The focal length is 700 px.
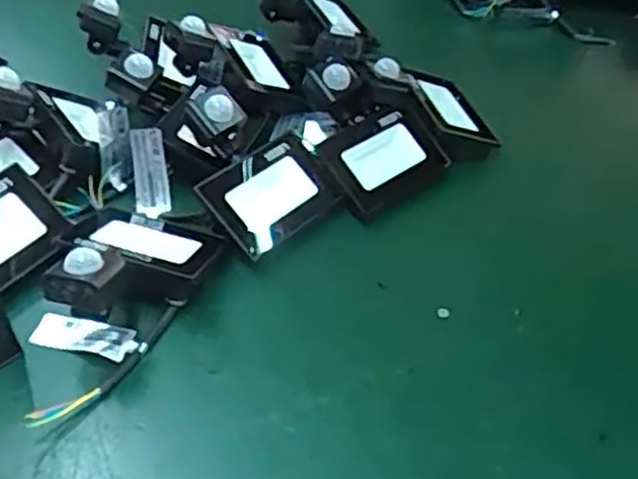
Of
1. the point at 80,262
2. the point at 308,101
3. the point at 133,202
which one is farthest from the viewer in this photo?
the point at 308,101

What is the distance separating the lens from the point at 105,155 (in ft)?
1.89

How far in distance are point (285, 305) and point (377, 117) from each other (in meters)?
0.20

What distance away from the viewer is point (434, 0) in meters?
0.86

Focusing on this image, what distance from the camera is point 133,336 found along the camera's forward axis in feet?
1.61

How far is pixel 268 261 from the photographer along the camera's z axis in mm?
551

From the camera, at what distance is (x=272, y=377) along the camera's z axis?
487 millimetres

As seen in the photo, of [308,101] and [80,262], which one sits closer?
[80,262]

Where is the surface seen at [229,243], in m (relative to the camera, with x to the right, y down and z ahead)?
(-0.070, 0.003, 0.549)

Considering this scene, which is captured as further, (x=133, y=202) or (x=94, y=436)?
(x=133, y=202)

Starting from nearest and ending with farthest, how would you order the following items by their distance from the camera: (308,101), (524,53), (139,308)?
(139,308) → (308,101) → (524,53)

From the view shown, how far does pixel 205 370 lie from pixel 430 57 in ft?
1.89

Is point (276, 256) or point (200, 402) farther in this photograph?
point (276, 256)

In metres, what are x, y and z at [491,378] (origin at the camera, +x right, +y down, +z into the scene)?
(0.131, 0.105, 0.534)

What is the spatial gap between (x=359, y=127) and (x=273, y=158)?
86mm

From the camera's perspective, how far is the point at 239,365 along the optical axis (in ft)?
1.61

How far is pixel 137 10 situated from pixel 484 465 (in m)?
0.87

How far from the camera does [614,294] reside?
0.52 m

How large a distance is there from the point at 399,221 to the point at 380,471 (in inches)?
8.82

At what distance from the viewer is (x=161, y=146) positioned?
569mm

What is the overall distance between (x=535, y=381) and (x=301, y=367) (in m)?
0.19

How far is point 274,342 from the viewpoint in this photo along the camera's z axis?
50.3cm

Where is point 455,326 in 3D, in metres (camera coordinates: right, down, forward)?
(0.102, 0.065, 0.526)
